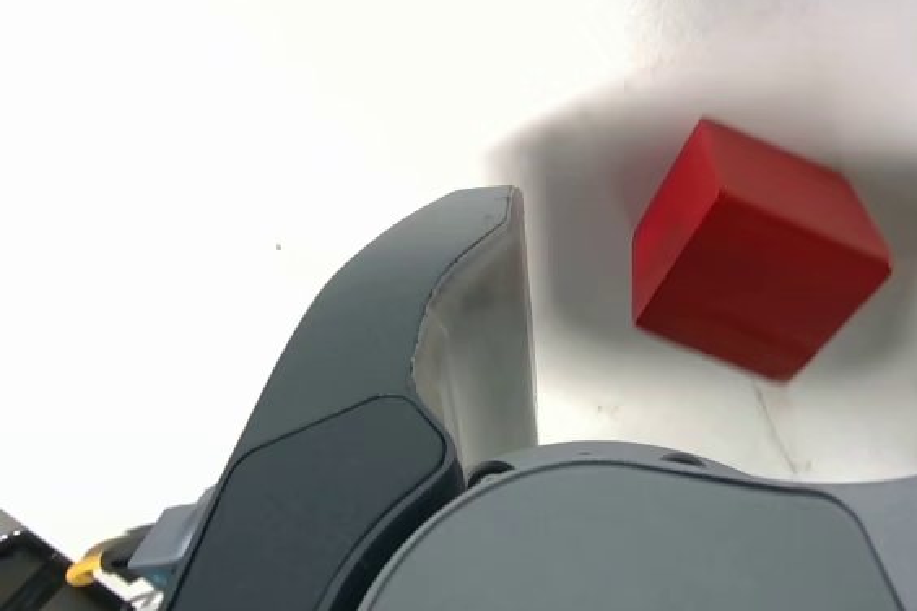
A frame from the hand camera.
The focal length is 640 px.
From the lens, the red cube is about 128 mm away.
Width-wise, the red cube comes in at 55 mm.
